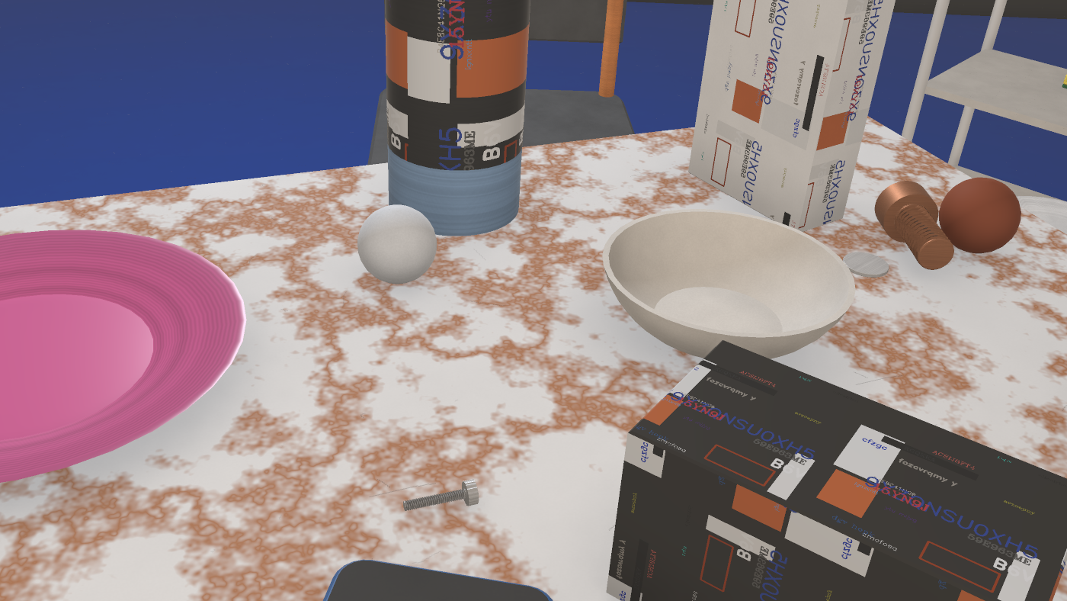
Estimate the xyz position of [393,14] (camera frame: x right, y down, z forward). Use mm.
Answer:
(-71, -145, 530)

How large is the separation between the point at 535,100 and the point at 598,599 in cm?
157.2

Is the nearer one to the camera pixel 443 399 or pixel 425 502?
pixel 425 502

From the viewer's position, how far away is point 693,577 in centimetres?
33.8

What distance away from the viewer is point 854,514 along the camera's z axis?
30.1cm

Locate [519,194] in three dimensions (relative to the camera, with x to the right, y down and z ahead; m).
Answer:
(-0.008, -0.062, 0.606)

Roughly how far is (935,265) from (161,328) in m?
0.398

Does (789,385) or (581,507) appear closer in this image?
(789,385)

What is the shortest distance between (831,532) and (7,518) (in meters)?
0.290

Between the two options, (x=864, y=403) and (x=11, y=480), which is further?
(x=11, y=480)

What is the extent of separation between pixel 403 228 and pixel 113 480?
0.180 meters

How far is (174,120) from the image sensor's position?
283.7 centimetres

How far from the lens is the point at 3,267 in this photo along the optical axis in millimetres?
504

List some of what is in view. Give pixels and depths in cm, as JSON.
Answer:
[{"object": "bolt", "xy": [463, 493], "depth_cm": 39.7}, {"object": "coin", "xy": [866, 265], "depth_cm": 57.5}]

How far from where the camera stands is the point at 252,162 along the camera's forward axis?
8.672 ft

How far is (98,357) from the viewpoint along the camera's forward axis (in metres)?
0.460

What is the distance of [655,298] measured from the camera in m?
0.526

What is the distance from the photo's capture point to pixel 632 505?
340 millimetres
